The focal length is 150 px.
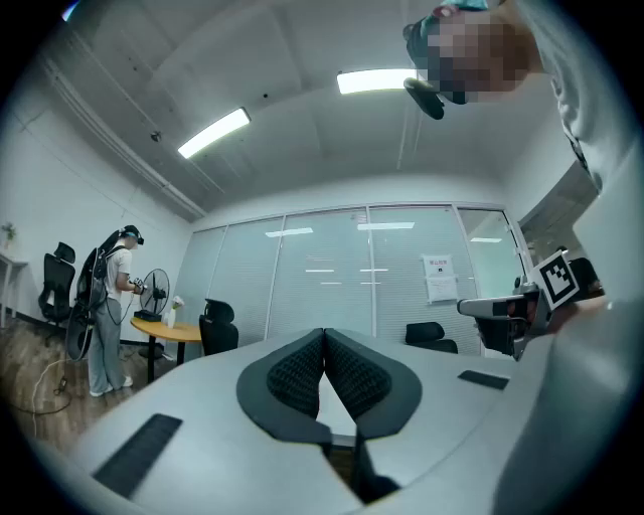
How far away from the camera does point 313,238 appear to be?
1917 millimetres

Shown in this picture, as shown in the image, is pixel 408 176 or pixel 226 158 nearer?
pixel 408 176

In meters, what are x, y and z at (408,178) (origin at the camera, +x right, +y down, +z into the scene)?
(1.283, -1.172, 1.974)

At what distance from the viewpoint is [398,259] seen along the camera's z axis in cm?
158.4

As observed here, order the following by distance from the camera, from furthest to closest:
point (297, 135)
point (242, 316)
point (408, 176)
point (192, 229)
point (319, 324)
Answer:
1. point (192, 229)
2. point (297, 135)
3. point (408, 176)
4. point (242, 316)
5. point (319, 324)

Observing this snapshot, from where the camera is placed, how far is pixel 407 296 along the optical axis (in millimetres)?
1420

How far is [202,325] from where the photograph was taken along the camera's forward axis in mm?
1108

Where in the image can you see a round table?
(166,328)

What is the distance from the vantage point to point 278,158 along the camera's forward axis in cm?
264.1

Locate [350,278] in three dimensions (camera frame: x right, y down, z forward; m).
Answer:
(0.300, 0.240, 1.619)

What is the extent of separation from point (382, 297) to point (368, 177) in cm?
176.6

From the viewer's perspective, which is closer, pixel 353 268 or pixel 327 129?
pixel 353 268

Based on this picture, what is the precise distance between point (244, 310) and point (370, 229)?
6.184ft

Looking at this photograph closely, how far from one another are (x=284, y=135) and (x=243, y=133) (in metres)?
0.776

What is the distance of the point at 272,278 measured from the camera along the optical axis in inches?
72.08

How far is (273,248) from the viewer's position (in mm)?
2008

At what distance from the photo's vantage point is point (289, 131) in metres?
2.149

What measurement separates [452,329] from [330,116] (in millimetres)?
3283
